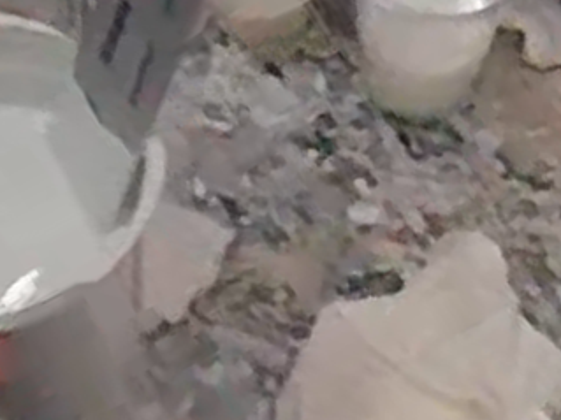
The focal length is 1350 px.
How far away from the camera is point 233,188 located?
2.210 feet

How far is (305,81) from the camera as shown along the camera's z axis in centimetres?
68.6

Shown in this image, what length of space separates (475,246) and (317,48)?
0.457 ft

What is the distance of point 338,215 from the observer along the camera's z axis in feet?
2.180

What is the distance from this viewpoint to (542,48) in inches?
26.76

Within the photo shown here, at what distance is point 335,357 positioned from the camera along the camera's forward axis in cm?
61.1

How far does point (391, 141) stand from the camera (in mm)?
680

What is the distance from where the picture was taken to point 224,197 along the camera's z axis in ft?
2.209

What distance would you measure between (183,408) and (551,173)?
0.705ft

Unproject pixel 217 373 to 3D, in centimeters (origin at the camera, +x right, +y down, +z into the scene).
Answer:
(-3.0, 7.7, 63.9)

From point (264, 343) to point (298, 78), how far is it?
13.8 centimetres

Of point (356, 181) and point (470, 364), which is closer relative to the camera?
point (470, 364)

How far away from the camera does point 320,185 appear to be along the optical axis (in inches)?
26.56

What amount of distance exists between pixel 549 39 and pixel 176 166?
20.0 cm

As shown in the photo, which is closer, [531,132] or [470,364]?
[470,364]

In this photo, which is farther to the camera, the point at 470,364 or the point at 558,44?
the point at 558,44

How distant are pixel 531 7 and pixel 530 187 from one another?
0.296 ft

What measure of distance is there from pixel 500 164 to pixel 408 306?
10.1 centimetres

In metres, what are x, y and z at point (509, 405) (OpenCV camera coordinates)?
(0.104, 0.088, 0.614)

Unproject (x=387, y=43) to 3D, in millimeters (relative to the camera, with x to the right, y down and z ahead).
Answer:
(48, -75, 603)

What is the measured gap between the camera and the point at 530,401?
0.619 metres
